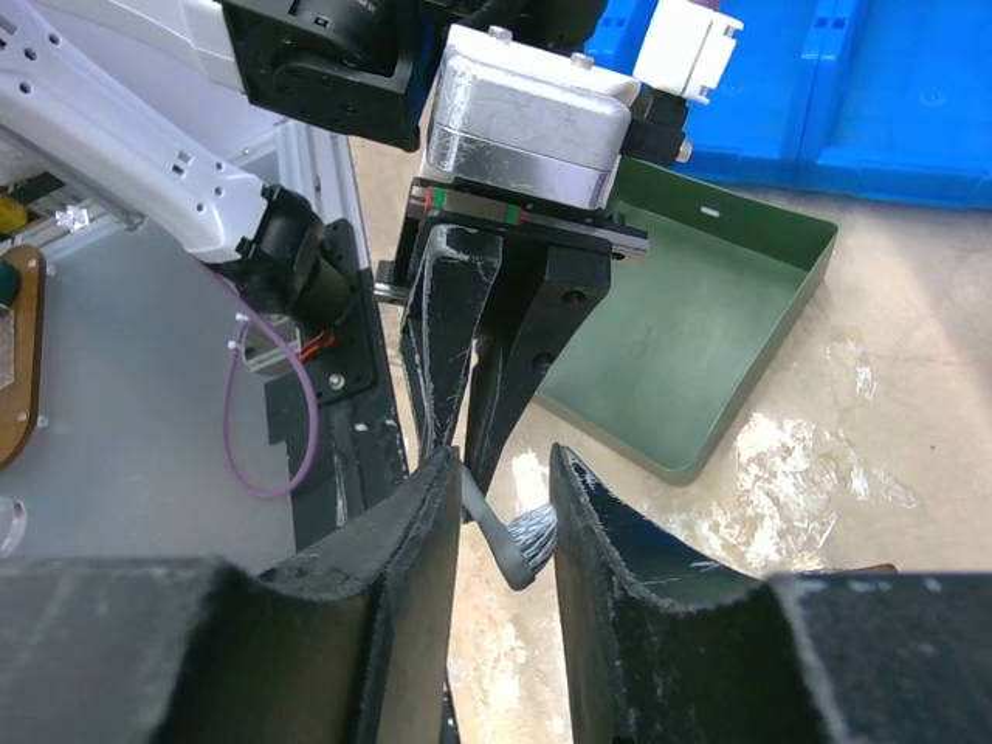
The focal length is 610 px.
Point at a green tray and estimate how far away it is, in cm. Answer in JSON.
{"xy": [659, 371], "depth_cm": 46.7}
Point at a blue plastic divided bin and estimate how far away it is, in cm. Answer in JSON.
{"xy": [856, 130], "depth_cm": 48.3}
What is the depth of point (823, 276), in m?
0.451
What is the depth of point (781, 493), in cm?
40.9
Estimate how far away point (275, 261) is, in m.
0.460
